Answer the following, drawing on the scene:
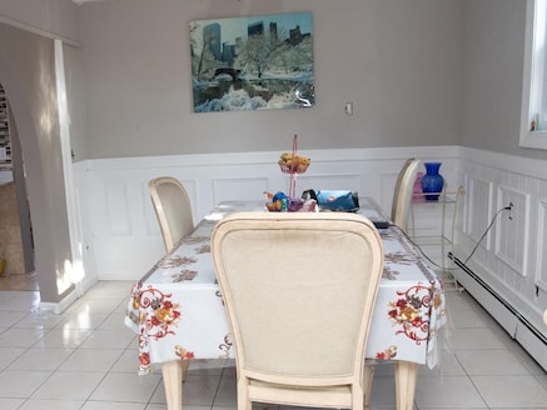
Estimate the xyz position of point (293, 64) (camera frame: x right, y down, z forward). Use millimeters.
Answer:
(147, -1070, 4122)

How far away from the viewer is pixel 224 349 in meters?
1.88

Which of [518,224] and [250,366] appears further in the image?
[518,224]

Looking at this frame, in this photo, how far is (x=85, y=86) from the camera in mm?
4308

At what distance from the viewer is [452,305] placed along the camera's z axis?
3.69 m

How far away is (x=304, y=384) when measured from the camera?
1.76m

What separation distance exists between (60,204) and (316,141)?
2.01 meters

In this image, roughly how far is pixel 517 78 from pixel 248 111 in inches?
75.0

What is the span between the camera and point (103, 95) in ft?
14.1

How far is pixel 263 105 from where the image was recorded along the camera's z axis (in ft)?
13.7

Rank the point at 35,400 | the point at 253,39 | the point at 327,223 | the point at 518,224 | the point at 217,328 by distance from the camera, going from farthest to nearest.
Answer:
the point at 253,39 → the point at 518,224 → the point at 35,400 → the point at 217,328 → the point at 327,223

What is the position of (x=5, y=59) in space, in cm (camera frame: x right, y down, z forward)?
(-165, -90, 320)

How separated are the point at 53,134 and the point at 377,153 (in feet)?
8.01

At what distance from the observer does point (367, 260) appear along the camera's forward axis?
160 cm

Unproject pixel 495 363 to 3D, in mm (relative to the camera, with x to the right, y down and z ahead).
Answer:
(1145, 824, 2828)

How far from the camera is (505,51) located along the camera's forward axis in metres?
3.29

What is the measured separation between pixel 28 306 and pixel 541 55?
12.0 ft

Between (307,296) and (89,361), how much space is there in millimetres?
1787

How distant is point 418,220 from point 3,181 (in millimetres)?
3628

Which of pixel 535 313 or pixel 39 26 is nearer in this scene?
pixel 535 313

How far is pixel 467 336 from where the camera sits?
3.17 meters

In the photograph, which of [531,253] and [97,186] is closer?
[531,253]

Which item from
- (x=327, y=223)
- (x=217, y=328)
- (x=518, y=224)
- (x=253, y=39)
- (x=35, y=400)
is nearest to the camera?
(x=327, y=223)
